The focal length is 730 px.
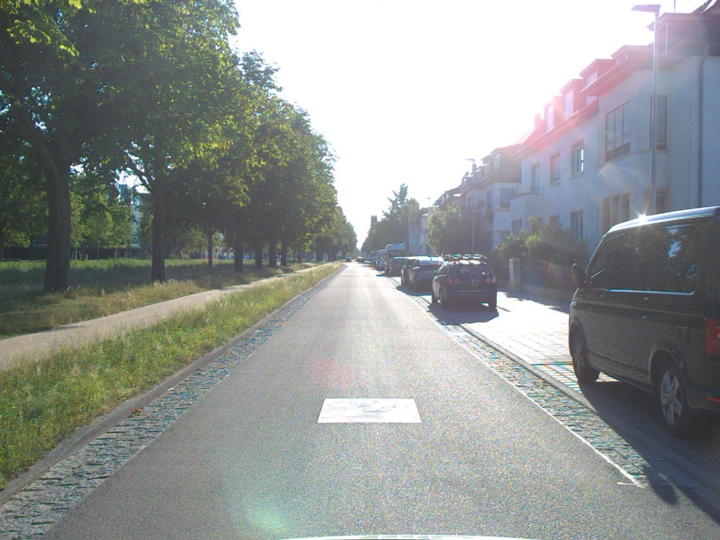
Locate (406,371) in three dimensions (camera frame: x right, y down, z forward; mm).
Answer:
(650, 1358, 10235)

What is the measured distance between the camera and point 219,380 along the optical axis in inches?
380

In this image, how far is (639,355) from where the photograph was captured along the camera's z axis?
737 centimetres

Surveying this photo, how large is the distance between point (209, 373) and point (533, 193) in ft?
104

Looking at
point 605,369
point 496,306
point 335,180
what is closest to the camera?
point 605,369

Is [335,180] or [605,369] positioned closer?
[605,369]

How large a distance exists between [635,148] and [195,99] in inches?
555

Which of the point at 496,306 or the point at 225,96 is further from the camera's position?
the point at 496,306

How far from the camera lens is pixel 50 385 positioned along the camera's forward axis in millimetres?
8034

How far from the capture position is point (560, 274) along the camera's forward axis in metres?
25.8

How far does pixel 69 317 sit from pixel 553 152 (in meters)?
27.7

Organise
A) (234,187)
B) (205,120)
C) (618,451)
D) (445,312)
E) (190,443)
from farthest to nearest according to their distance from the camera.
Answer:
(234,187), (445,312), (205,120), (190,443), (618,451)

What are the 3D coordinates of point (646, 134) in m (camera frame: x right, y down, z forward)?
(9.20, -4.14, 23.11)

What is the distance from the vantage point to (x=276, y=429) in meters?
6.73

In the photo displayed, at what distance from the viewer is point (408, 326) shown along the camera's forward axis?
685 inches

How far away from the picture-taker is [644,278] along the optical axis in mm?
7382

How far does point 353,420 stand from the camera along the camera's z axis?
6973 millimetres

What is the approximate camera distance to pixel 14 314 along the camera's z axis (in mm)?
15897

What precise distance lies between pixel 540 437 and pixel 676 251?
212 centimetres

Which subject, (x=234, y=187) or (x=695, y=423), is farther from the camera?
(x=234, y=187)

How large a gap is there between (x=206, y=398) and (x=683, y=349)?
5.05 m

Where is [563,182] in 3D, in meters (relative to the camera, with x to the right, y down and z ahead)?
(9.96, -4.11, 35.39)

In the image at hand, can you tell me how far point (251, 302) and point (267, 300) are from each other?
948mm
